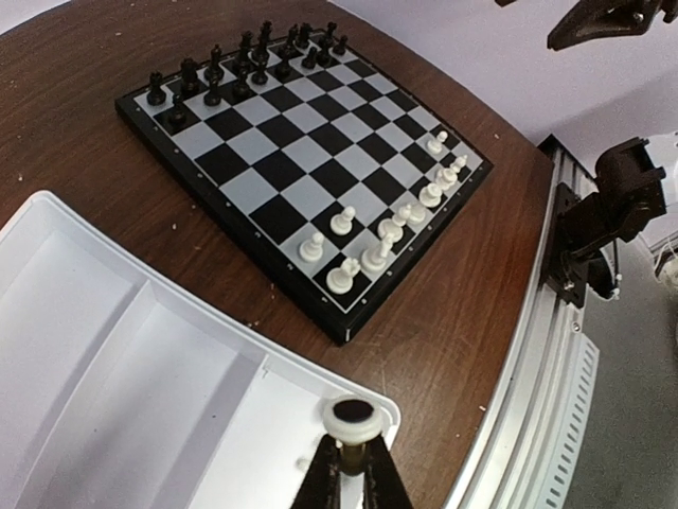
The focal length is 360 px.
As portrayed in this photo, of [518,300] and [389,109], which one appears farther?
[389,109]

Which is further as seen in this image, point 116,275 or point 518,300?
point 518,300

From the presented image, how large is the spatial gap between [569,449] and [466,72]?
53.2 cm

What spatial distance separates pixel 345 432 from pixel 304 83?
33.5cm

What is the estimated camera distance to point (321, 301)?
232mm

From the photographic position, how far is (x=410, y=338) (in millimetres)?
261

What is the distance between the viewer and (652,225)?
487 millimetres

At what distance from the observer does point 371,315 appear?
0.790 ft

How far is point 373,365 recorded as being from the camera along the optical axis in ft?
0.79

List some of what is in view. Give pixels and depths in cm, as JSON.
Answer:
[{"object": "board", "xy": [307, 159], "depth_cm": 28.1}, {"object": "three-compartment tray", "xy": [127, 361], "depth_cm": 18.4}]

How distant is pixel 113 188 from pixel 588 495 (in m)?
0.50

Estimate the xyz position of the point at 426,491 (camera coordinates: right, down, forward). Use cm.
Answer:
(5.4, 15.8, 21.1)

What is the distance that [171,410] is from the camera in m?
0.18

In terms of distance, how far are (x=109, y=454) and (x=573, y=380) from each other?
39.3 cm

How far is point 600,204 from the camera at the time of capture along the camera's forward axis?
0.33m

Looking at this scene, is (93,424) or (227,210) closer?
(93,424)

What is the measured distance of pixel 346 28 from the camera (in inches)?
17.61

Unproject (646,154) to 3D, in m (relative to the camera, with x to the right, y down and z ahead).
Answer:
(0.306, -0.113, 0.267)
